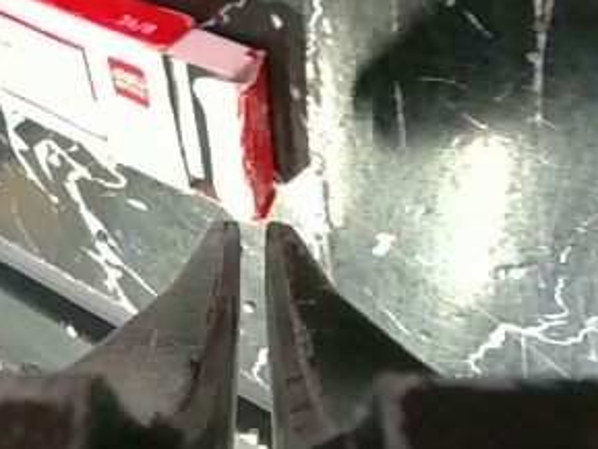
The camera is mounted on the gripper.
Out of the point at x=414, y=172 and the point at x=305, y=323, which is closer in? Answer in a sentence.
Between the point at x=414, y=172 and the point at x=305, y=323, the one closer to the camera is the point at x=305, y=323.

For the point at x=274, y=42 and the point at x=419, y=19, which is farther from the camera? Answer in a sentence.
Of the pair the point at x=274, y=42 and the point at x=419, y=19, the one farther out is the point at x=274, y=42.

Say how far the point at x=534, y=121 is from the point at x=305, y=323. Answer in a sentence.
The straight-line distance between the point at x=534, y=121 and the point at x=305, y=323 is 5.0 cm.

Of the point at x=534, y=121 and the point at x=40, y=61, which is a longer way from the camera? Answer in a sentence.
When the point at x=534, y=121 and the point at x=40, y=61 are compared by camera distance, the farther is the point at x=40, y=61.

